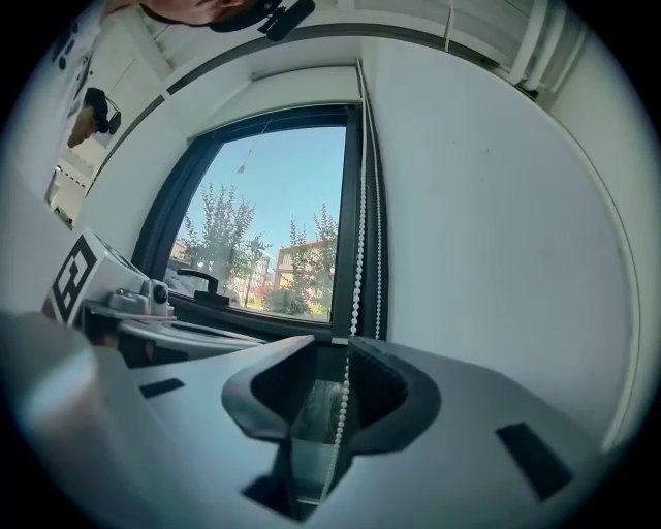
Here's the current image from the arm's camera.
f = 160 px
The vector from the surface at column 375, row 180 to the surface at column 368, row 253 has a length of 15.1 cm.
The surface at column 350, row 199 appears at a camera distance of 31.4 cm.
The actual distance between the surface at column 222, row 284 and the surface at column 310, row 319 is close to 25.5 cm.
The camera is separated from the surface at column 225, row 320 by 26.5 cm.
